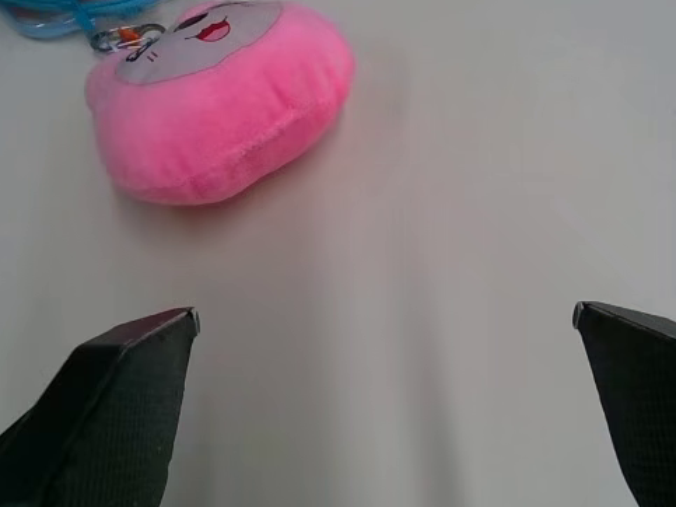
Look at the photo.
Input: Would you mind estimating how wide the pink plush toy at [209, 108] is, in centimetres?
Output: 6.6
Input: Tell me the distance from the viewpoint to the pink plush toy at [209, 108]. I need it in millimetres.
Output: 182
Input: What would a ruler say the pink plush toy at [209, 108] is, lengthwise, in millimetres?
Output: 97
